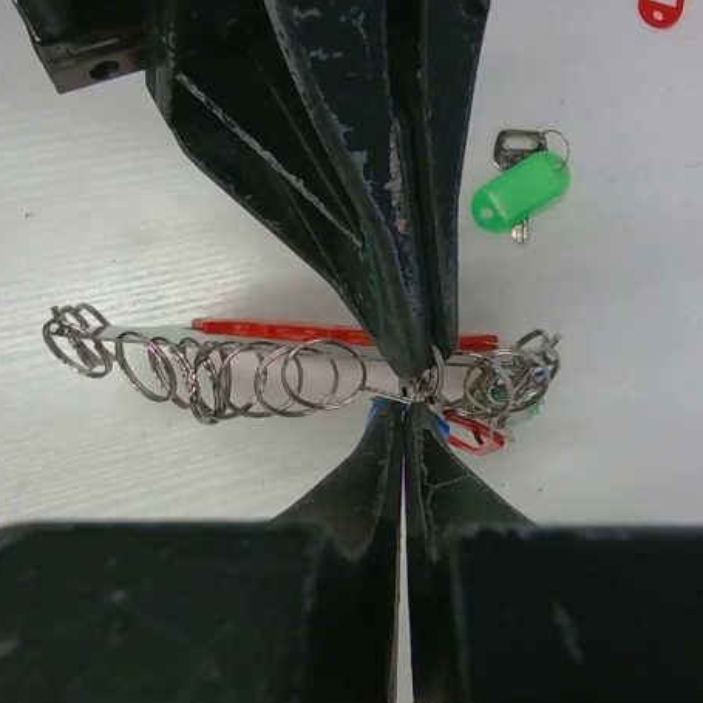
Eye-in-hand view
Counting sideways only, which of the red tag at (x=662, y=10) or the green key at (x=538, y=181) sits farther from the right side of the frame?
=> the green key
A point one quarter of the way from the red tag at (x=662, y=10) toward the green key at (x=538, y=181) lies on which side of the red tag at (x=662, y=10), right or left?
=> left
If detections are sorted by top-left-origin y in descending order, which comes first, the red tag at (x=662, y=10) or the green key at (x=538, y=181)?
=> the green key
